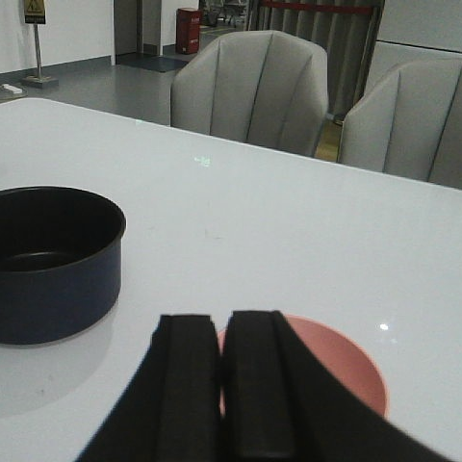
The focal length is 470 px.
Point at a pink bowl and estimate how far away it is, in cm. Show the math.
Location: (344, 358)
Opposite edges: (303, 318), (387, 401)
Size in the image = √((387 − 303)² + (401 − 318)²) = 118 px
Physical size ≈ 9.4 cm
Distance = focal length × physical size / size in the image = 470 × 9.4 / 118 = 37.4 cm
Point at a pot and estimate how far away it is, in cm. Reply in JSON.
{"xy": [30, 255], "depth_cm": 54.6}
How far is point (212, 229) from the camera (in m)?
0.65
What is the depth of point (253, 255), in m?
0.60
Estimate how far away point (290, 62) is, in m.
1.38
